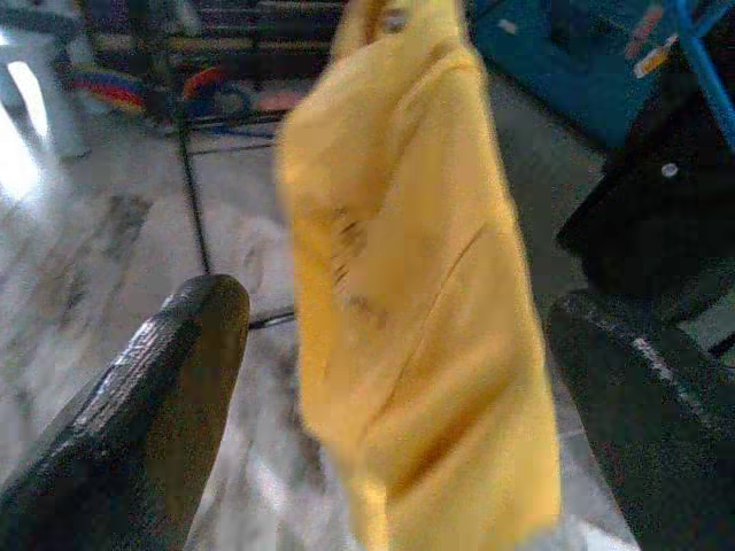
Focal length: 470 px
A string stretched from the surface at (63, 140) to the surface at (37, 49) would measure 0.206 m.
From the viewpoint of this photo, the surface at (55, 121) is 1.100 m away.
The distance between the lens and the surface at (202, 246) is 0.840 m.
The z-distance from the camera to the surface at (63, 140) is 1.131 m.
